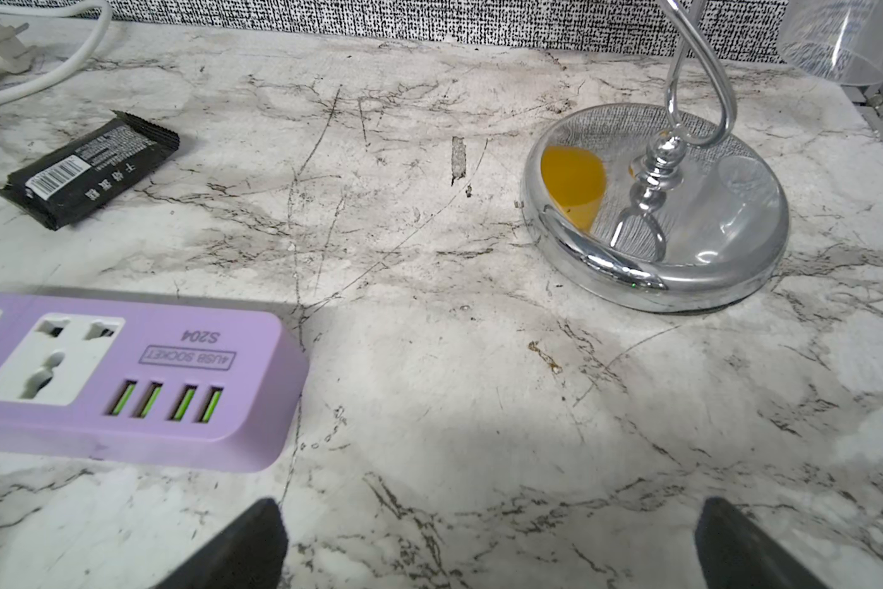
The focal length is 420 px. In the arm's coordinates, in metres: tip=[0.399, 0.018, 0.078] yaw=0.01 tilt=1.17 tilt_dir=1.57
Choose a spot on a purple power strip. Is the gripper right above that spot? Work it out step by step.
Purple power strip: pixel (215, 356)
Spot straight below the gripper: (490, 578)
Error right in the picture ≈ -0.102 m
Error up in the picture ≈ 0.058 m
Picture right, in the arm's axes = (cos(yaw), sin(yaw)) = (cos(0.01), sin(0.01)) = (1.000, 0.010)
Picture up, in the arm's axes = (-sin(yaw), cos(yaw)) = (-0.010, 1.000)
Move = error right × picture right + error up × picture up = -0.102 × (1.000, 0.010) + 0.058 × (-0.010, 1.000) = (-0.103, 0.057) m
New position = tip + move = (0.399, 0.018) + (-0.103, 0.057) = (0.296, 0.075) m
Distance to move = √((-0.103)² + 0.057²) = 0.118 m
Lined up (within 0.02 m)? 0.118 ≥ 0.02, so no
